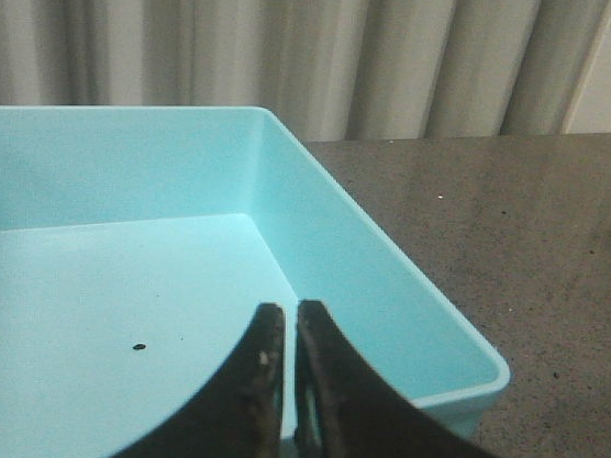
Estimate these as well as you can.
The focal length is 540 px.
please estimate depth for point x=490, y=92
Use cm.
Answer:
~77.2 cm
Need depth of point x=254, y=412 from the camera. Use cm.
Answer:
~7.0 cm
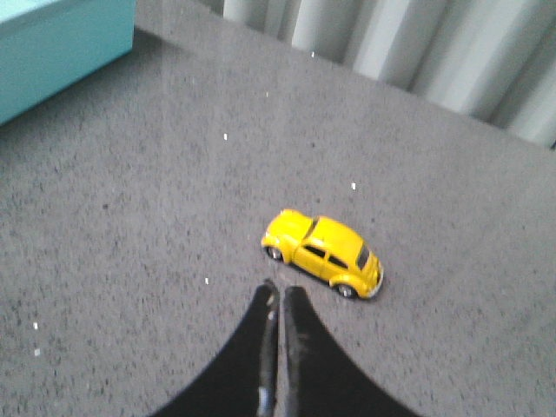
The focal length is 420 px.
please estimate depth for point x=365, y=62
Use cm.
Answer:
~66.1 cm
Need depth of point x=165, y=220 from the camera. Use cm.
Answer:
~38.3 cm
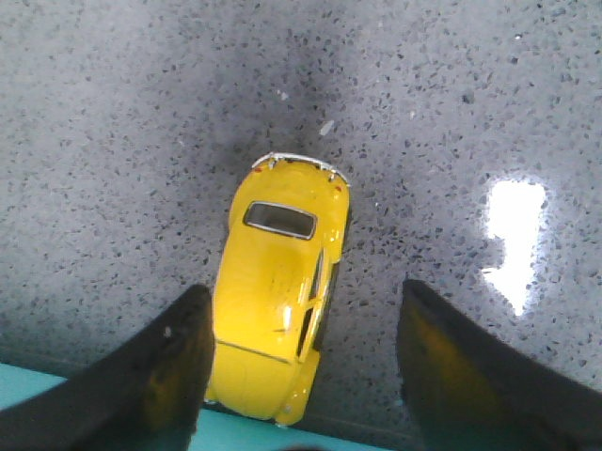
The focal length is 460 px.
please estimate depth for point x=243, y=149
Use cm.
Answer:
~19.4 cm
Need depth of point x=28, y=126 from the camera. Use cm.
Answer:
~21.2 cm
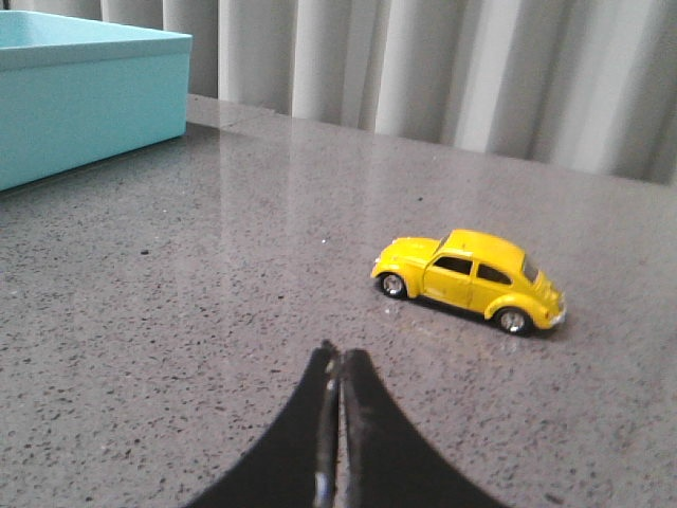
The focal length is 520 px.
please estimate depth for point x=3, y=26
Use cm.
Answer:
~59.2 cm
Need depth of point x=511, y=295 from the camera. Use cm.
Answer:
~27.8 cm
